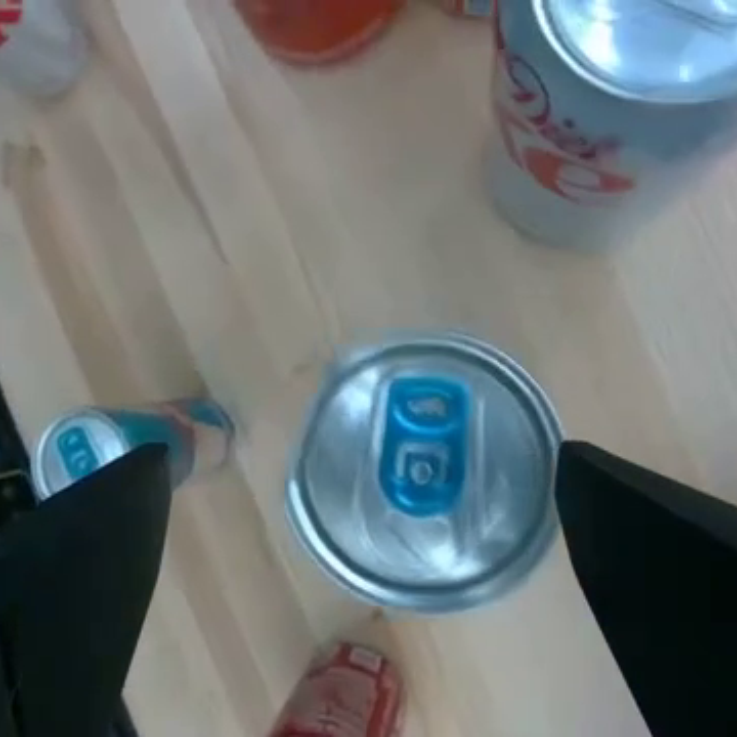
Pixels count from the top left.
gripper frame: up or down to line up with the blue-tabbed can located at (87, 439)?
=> down
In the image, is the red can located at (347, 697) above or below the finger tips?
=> below
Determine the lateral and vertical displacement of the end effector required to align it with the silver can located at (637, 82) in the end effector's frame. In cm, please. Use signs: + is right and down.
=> 4.9, -6.2
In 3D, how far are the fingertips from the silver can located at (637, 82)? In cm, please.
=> 8.7
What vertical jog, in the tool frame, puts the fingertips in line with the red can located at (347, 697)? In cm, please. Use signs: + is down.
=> 22.1
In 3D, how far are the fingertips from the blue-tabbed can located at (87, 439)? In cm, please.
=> 22.5
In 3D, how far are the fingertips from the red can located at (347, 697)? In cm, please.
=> 27.4
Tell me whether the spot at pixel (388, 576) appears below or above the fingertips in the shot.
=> below
